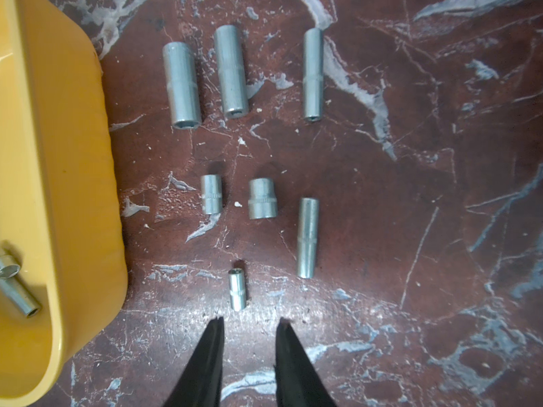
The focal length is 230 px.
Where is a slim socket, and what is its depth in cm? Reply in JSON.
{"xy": [23, 299], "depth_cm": 19.8}
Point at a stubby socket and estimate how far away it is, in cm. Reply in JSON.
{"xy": [5, 264], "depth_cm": 19.7}
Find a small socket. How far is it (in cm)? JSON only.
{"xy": [238, 291], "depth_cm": 15.4}
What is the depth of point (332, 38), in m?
0.140
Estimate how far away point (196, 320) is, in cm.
17.4
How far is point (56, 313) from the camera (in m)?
0.117
